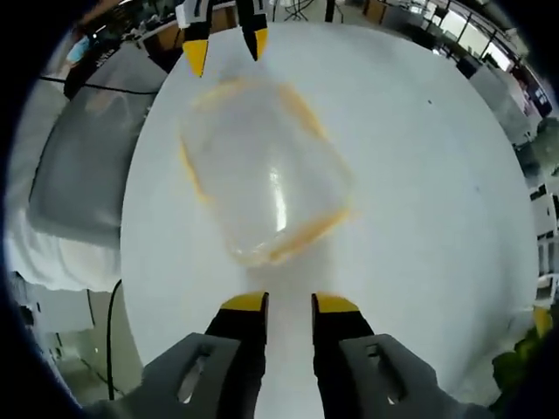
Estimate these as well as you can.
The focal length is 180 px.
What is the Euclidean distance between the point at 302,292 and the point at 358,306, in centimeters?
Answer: 6.3 centimeters
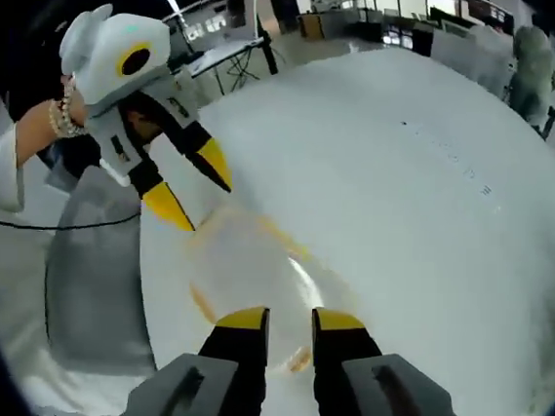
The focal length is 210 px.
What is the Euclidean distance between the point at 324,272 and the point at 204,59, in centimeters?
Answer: 81.9 centimeters
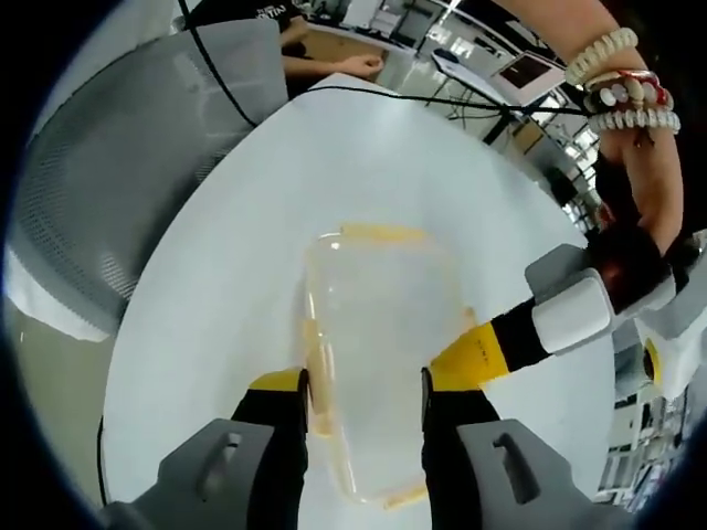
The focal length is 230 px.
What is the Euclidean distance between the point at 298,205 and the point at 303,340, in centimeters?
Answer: 13.5 centimeters
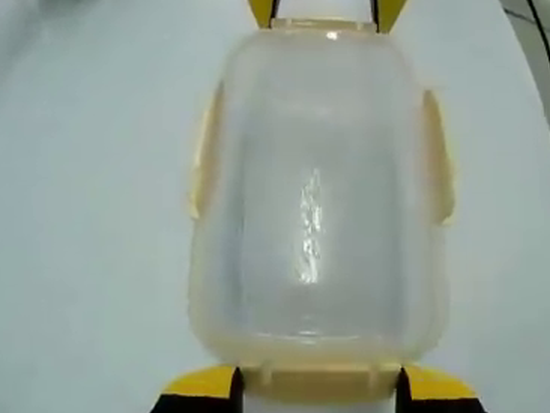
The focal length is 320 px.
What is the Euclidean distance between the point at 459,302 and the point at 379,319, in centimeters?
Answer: 6.3 centimeters
